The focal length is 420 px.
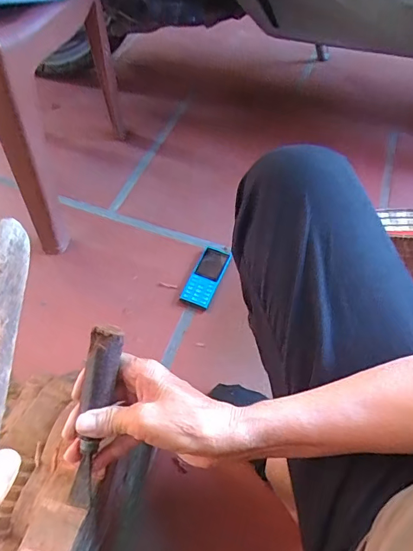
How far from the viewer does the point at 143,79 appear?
1.333m

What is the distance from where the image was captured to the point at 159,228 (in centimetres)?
83.2

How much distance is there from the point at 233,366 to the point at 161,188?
0.435 m

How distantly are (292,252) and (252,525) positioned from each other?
38.2cm

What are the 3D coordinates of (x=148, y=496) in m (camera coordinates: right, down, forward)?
(-0.073, 0.280, 0.535)

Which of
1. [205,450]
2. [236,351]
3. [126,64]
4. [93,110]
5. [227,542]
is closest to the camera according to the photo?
[205,450]

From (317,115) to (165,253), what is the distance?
0.638m

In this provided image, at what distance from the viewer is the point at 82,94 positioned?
1096 mm

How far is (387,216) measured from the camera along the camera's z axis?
865 mm

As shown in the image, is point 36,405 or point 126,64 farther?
point 126,64

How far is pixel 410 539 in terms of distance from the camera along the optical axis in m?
0.259

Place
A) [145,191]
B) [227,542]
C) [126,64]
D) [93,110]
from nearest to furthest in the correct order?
1. [227,542]
2. [145,191]
3. [93,110]
4. [126,64]

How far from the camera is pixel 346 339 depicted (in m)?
0.349

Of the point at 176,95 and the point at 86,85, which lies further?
the point at 176,95

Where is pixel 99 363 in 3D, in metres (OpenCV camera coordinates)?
(-0.084, 0.069, 0.332)

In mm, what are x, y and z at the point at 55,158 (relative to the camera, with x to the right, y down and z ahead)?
(-342, -265, 955)

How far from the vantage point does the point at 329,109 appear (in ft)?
3.631

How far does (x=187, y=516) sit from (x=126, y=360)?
0.997 ft

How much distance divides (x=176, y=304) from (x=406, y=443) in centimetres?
45.6

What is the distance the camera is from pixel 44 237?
2.427 ft

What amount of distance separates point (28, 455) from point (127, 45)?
1.206 meters

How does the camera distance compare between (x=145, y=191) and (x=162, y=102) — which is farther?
(x=162, y=102)

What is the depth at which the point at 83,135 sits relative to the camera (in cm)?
98.6
